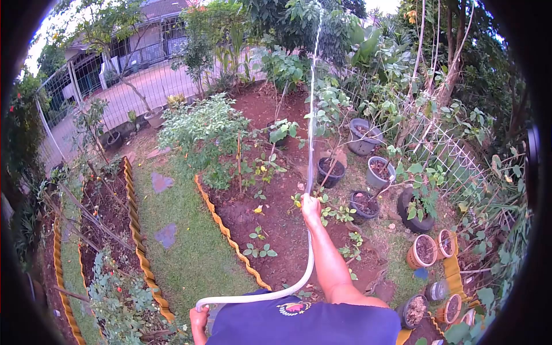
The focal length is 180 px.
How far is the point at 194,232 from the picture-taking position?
153.5 centimetres

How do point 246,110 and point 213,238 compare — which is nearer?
point 213,238

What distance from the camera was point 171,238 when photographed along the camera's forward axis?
1436mm

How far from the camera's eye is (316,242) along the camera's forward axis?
0.49 m

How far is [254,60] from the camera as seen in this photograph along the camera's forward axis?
1730mm

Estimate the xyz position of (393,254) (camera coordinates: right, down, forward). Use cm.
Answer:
(143.5, 98.9, 149.8)

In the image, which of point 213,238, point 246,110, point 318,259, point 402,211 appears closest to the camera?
point 318,259

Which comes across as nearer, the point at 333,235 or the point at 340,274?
the point at 340,274

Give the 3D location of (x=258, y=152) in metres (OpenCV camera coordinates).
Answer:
(-0.139, -0.209, 2.149)

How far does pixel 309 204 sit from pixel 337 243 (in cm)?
124.7

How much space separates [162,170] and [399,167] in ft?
9.10

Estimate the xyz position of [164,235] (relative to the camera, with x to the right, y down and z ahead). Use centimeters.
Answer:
(-105.7, 66.3, 145.5)

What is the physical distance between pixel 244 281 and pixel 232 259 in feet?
0.75

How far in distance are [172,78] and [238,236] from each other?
2883 mm

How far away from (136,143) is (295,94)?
3.21m

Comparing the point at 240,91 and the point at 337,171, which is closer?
the point at 337,171

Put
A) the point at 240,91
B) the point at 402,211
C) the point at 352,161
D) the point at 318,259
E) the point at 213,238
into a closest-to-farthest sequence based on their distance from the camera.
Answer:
1. the point at 318,259
2. the point at 213,238
3. the point at 402,211
4. the point at 352,161
5. the point at 240,91

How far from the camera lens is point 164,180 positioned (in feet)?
6.39

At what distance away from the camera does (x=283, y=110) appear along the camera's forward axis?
10.666 feet

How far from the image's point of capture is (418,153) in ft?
7.88

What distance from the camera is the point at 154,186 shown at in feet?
6.05

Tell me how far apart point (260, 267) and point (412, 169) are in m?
1.64

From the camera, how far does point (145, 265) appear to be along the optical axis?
43.52 inches
